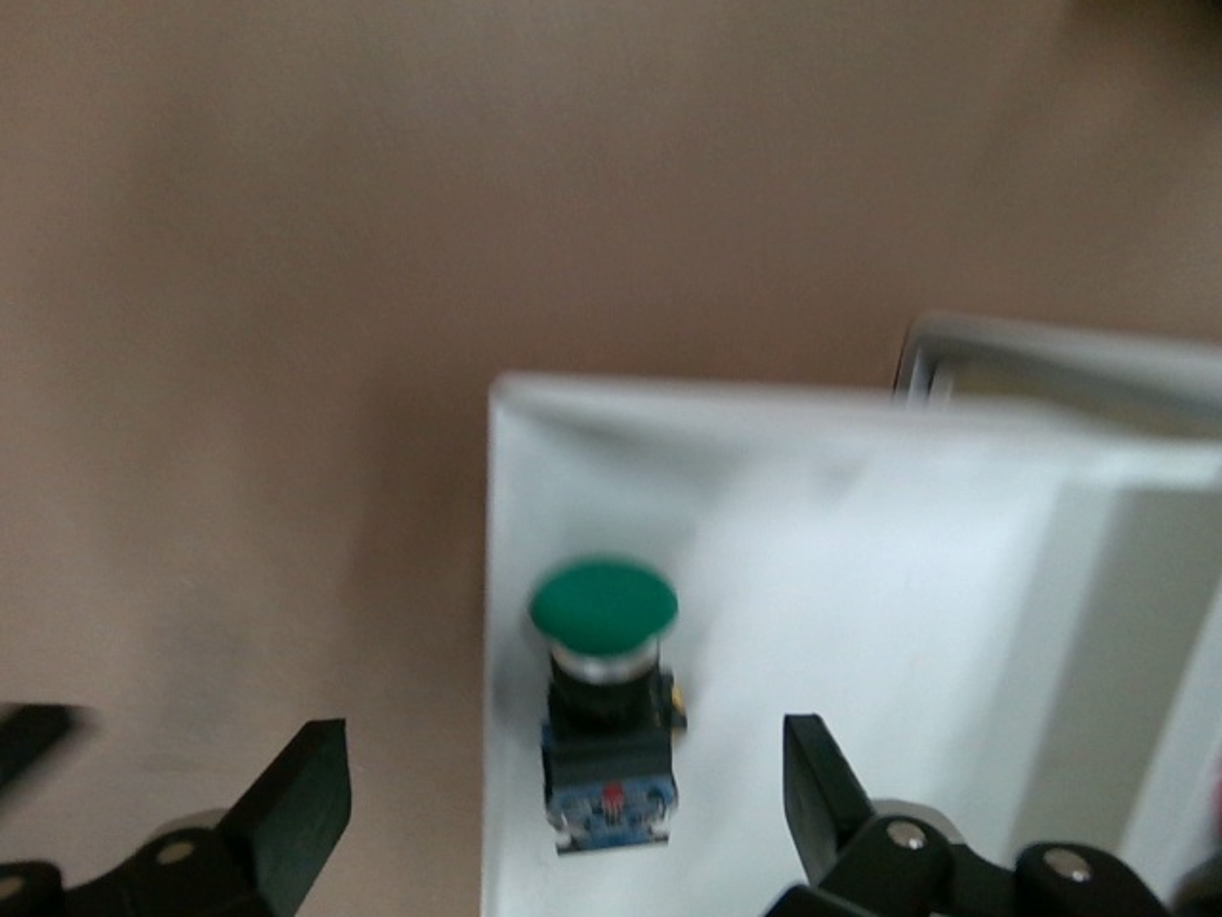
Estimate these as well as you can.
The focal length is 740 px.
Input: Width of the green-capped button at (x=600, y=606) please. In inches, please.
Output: 1.6 inches.
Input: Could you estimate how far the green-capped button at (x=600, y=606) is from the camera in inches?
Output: 8.3 inches.
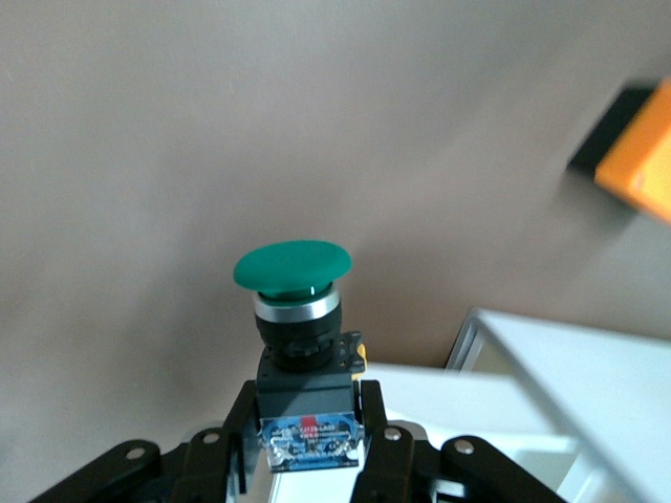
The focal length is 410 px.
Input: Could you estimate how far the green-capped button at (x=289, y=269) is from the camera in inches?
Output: 5.2 inches.
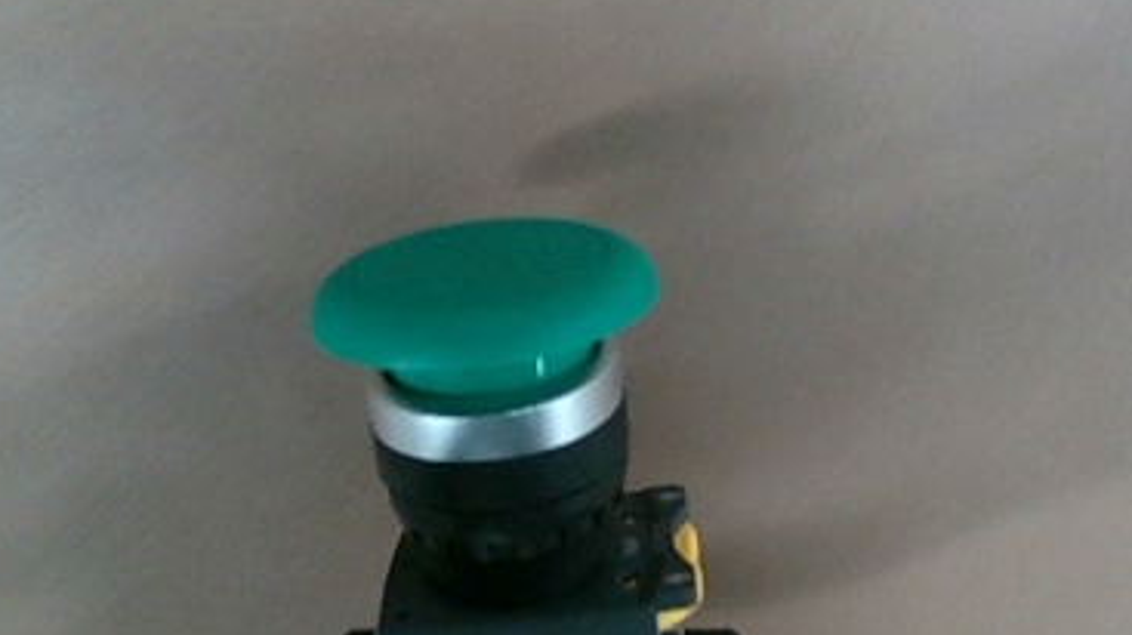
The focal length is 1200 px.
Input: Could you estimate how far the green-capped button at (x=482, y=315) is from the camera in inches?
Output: 5.0 inches.
